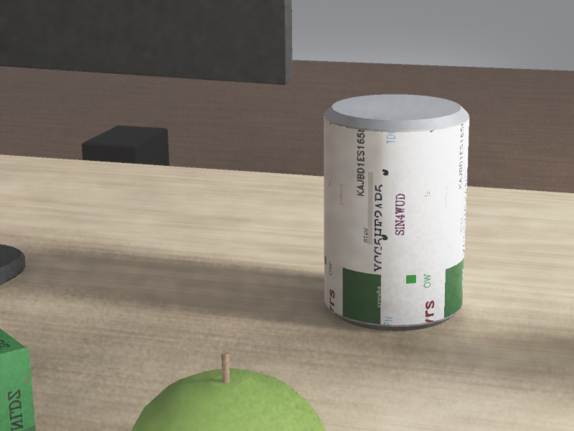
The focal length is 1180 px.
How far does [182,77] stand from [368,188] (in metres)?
0.110

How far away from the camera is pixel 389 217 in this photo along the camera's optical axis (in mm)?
582

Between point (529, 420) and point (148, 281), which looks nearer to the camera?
point (529, 420)

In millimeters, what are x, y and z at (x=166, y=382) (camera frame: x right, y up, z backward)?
(-56, -77, -547)

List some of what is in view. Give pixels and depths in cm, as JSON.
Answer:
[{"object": "can", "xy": [394, 210], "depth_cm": 58.0}]

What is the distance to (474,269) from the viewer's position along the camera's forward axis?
0.692m

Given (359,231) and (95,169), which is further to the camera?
(95,169)

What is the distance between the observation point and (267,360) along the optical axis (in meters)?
0.569

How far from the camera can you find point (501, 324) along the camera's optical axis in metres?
0.610

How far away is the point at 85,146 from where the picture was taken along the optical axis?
2.378m

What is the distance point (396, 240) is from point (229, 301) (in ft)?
0.365

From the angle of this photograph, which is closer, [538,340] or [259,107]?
[538,340]

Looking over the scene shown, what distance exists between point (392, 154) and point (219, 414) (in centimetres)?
23.0

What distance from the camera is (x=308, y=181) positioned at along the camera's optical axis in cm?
88.6

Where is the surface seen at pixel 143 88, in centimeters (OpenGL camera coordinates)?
(-55.1, 48.8, -453.3)

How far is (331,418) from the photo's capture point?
51.0cm

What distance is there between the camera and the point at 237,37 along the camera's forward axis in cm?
52.0

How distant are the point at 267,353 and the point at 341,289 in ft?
0.183
